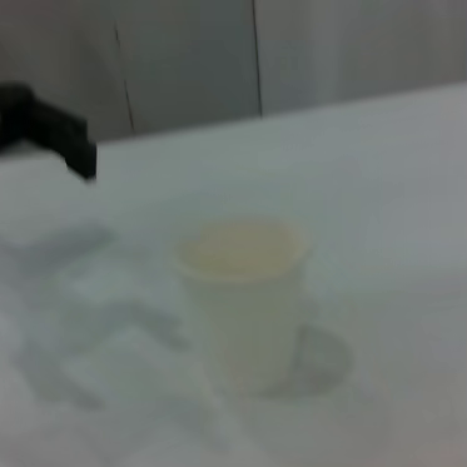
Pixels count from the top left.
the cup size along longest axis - 10.0 centimetres
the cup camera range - 39.0 centimetres
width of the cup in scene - 6.3 centimetres
